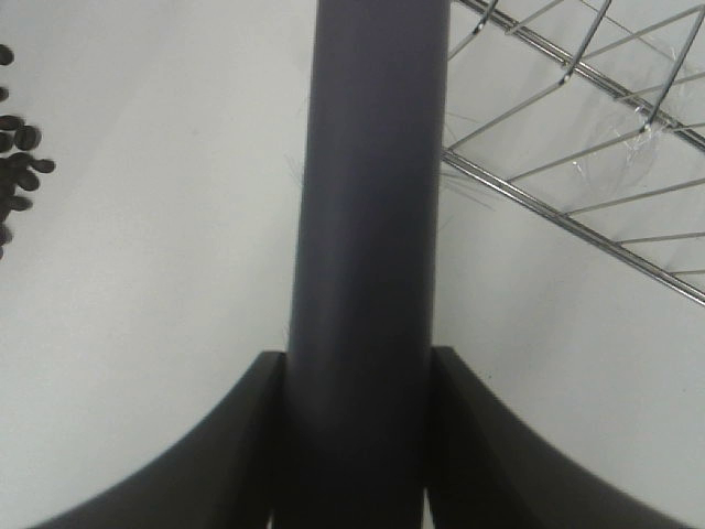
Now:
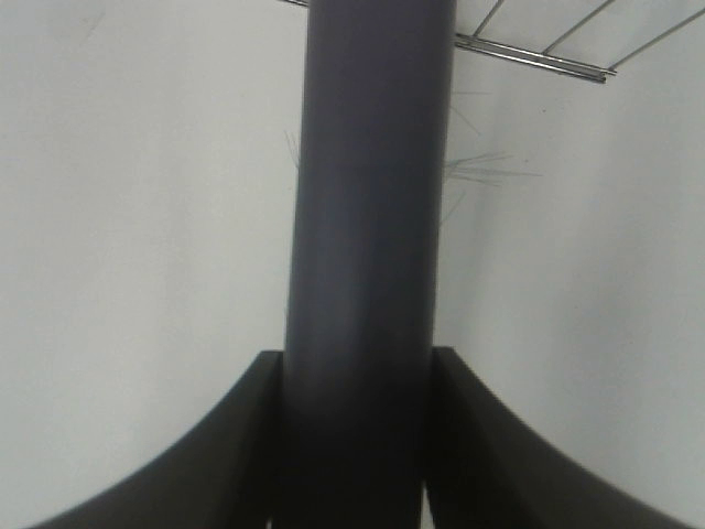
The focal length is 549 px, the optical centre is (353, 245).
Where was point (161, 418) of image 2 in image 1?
out of view
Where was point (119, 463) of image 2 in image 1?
out of view
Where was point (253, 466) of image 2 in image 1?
on the gripper
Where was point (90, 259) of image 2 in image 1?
hidden
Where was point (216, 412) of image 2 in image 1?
on the gripper
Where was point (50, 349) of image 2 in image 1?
hidden
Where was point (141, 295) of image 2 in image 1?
hidden
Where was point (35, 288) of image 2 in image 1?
hidden
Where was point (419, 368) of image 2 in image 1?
on the gripper
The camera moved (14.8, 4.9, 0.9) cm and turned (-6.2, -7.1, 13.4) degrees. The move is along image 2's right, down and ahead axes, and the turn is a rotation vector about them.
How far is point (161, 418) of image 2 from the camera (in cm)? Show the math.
In image 1: out of view, so can't triangulate
Depth by eye ~ 29.4 cm
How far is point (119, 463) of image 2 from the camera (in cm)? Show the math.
In image 1: out of view, so can't triangulate
Depth by eye ~ 29.2 cm
